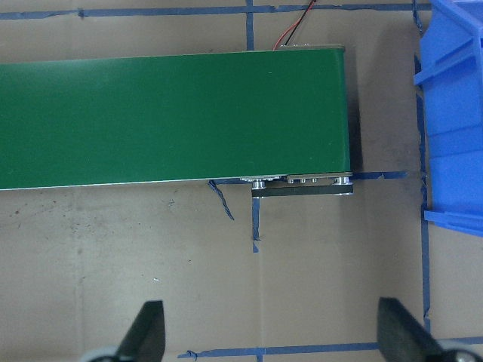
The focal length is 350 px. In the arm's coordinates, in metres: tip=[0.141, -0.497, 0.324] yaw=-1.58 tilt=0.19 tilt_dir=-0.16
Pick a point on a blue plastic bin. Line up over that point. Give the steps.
Blue plastic bin: at (450, 77)
Spot straight below the gripper: (246, 239)
Offset right in the image ≈ 0.247 m
Offset up in the image ≈ 0.197 m
Image right, in the arm's axes = (cos(yaw), sin(yaw)) = (cos(-1.58), sin(-1.58)) = (-0.009, -1.000)
Image up, in the arm's axes = (-sin(yaw), cos(yaw)) = (1.000, -0.009)
Move = offset right × image right + offset up × image up = 0.247 × (-0.009, -1.000) + 0.197 × (1.000, -0.009) = (0.195, -0.249) m
Goal = tip + move = (0.141, -0.497) + (0.195, -0.249) = (0.336, -0.746) m
Length of the move = √(0.195² + (-0.249)²) = 0.316 m
Lined up to begin with (within 0.02 m)? 0.316 ≥ 0.02, so no
